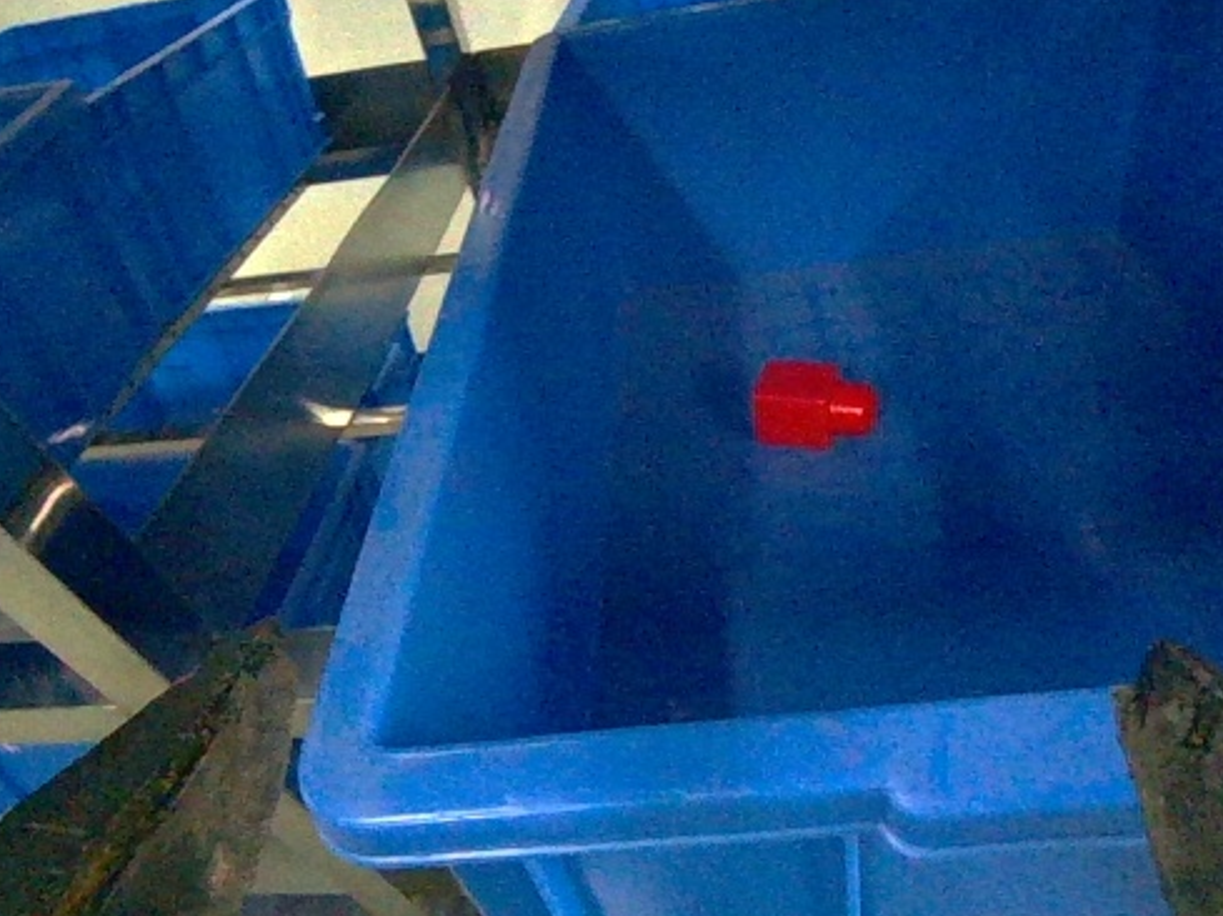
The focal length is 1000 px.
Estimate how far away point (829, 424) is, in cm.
50.0
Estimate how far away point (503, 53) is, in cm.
100.2
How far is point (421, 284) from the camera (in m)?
0.902
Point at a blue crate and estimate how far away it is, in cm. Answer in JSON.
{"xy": [626, 774], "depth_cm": 18.3}
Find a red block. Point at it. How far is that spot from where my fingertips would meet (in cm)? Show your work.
Where the fingertips would meet: pixel (709, 658), depth ~ 10.1 cm
Red block: pixel (811, 406), depth ~ 49.7 cm
Forward = object depth - fingertip depth = 49.7 - 10.1 = 39.6 cm
Right of the fingertips ~ 8.6 cm
Down from the fingertips ~ -3.6 cm
Distance = sqrt(forward**2 + right**2 + down**2) = sqrt(39.6**2 + 8.6**2 + (-3.6)**2) = 40.7 cm
